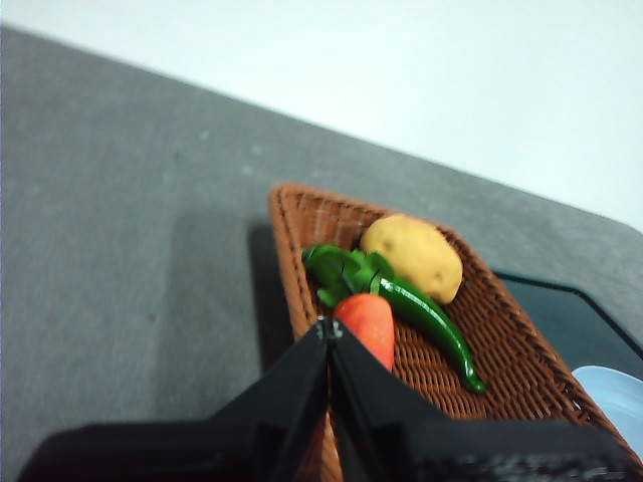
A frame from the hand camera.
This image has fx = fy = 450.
### How far away does the basket located at <522, 366> sit from the point where this was shot (inches)?
12.7 in

### checking depth order, the carrot located at <368, 325> or point <5, 131> nearer the camera?
the carrot located at <368, 325>

### the depth at point <380, 108> (inches)?
31.6 in

### Report the depth value at point <607, 182>. I need it in inches.
39.6 in

### I need to know which is nearer the camera, point <150, 400> or point <618, 425>.
point <150, 400>

### Tell me how far into the scene point <206, 371> sits, measured from the camera. I need it in inches.
10.5 in

### Depth reading at point <248, 218> (inches)?
17.0 in

### Kindly provide the distance between the basket located at <522, 366> and the carrot located at <368, 325>. I need it in inches.
5.0 in

